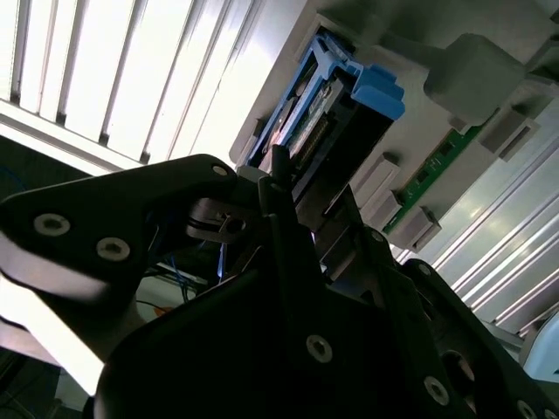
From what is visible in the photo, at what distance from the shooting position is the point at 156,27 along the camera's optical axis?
26.8 centimetres

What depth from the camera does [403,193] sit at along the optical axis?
31.6 centimetres

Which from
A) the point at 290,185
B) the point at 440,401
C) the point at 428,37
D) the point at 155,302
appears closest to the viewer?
the point at 440,401

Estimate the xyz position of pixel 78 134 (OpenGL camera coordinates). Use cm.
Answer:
(-18.6, 6.8, -31.8)

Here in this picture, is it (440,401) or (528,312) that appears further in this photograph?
(528,312)

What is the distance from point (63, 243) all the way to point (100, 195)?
0.018 metres

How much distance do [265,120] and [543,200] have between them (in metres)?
0.273

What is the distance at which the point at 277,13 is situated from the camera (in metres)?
0.258

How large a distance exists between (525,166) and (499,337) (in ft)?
0.770

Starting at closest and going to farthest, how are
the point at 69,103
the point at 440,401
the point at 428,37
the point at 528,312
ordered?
the point at 440,401 < the point at 428,37 < the point at 69,103 < the point at 528,312

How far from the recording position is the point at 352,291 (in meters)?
0.114

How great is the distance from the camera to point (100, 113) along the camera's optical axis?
306 millimetres

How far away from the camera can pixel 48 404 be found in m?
1.821

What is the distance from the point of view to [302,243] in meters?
0.094

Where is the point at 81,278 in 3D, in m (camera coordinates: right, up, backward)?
(-0.036, -0.013, -0.063)

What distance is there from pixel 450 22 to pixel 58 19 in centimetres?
30.0

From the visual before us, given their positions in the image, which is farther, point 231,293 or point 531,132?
point 531,132

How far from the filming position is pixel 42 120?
31.2cm

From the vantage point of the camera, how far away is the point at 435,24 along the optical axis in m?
0.251

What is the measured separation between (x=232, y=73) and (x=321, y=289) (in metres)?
0.244

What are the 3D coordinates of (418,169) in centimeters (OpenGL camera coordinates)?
(12.5, 3.4, -30.8)

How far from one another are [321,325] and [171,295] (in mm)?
1365

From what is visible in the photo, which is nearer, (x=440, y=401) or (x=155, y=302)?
(x=440, y=401)
